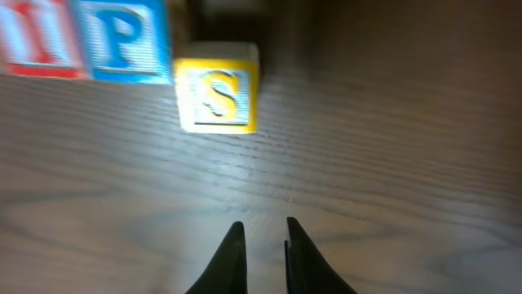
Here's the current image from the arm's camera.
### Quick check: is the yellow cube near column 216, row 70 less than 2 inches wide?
Yes.

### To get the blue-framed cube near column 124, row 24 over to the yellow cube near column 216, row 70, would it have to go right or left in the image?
right

